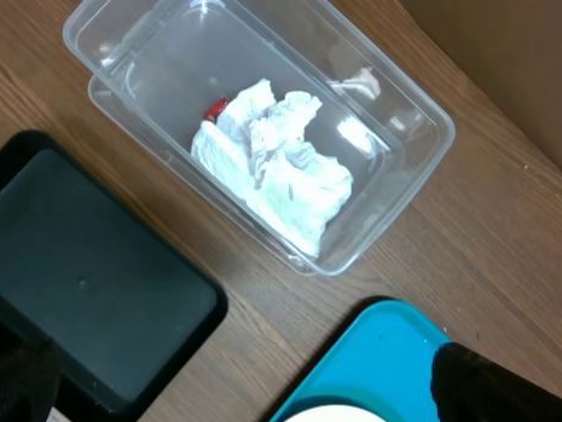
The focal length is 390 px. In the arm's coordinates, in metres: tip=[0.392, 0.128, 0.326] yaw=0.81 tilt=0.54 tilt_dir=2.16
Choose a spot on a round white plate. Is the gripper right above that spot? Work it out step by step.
Round white plate: at (334, 415)
Where the gripper would land: (207, 271)
Offset right in the picture ≈ 0.136 m
Offset up in the picture ≈ -0.152 m
Picture right, in the arm's axes = (cos(yaw), sin(yaw)) = (cos(0.81), sin(0.81)) = (0.689, 0.724)
Picture up, in the arm's axes = (-sin(yaw), cos(yaw)) = (-0.724, 0.689)
Move = offset right * picture right + offset up * picture up = 0.136 * (0.689, 0.724) + (-0.152) * (-0.724, 0.689) = (0.204, -0.006) m
Goal = tip + move = (0.392, 0.128) + (0.204, -0.006) = (0.596, 0.122) m
Distance to move = sqrt(0.204^2 + (-0.006)^2) = 0.204 m
Lined up (within 0.02 m)? 0.204 >= 0.02, so no
